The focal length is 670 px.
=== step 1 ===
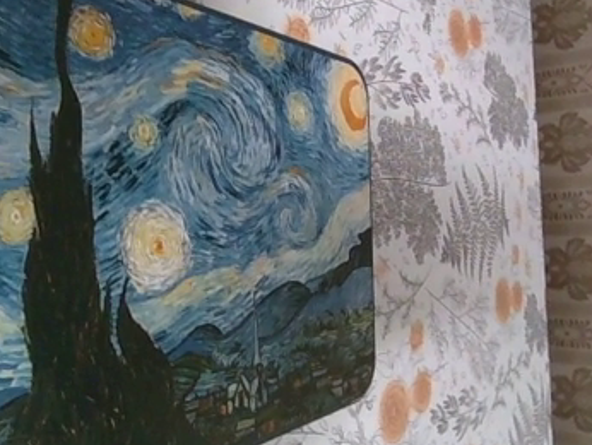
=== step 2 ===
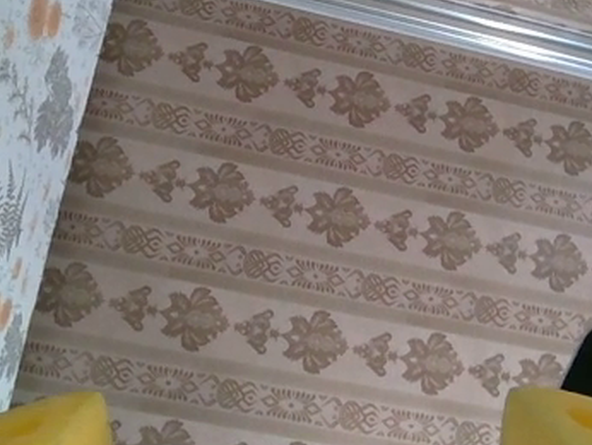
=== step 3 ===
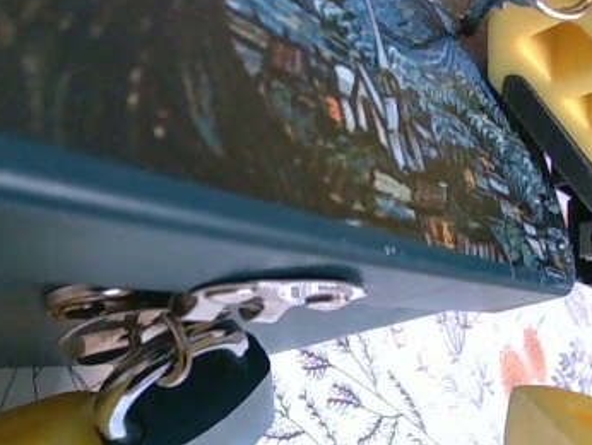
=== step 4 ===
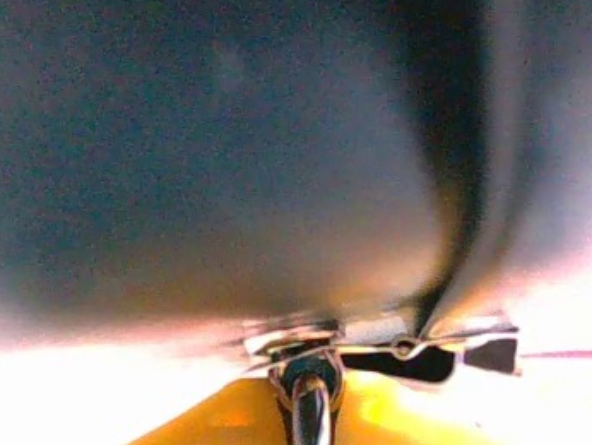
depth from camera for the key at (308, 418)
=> Approximately 3.1 inches
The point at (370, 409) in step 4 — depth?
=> Approximately 3.2 inches
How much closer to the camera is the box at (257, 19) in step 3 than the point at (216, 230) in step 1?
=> 5.1 inches
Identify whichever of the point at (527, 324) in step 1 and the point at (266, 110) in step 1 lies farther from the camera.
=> The point at (527, 324) in step 1
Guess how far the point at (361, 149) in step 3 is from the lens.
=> Approximately 2.7 inches
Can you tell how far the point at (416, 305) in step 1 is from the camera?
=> Approximately 18.2 inches
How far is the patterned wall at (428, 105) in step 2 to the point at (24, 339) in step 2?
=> Approximately 20.5 inches
